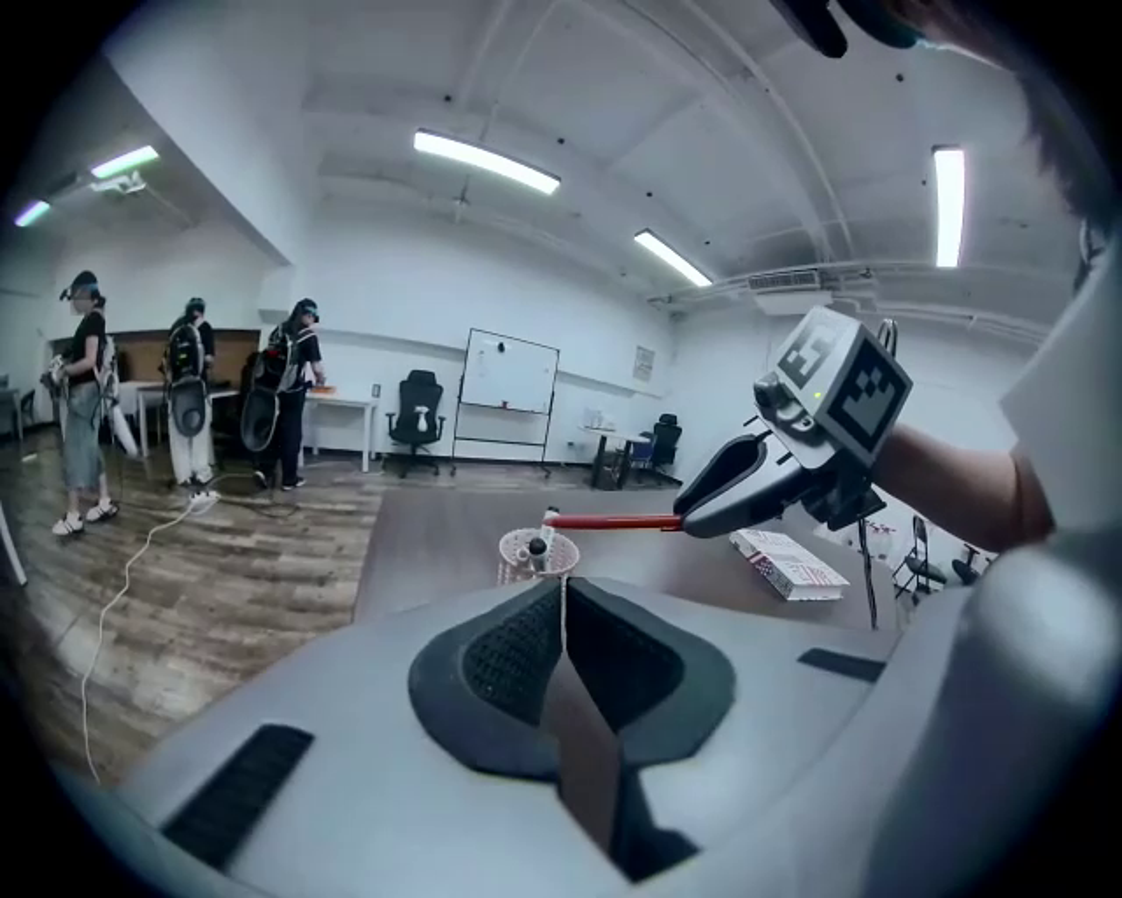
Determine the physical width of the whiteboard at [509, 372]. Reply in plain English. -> The real-world width of the whiteboard at [509, 372] is close to 1.143 meters.
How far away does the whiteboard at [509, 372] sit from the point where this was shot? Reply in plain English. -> Relative to the camera, the whiteboard at [509, 372] sits at a depth of 3.185 meters.
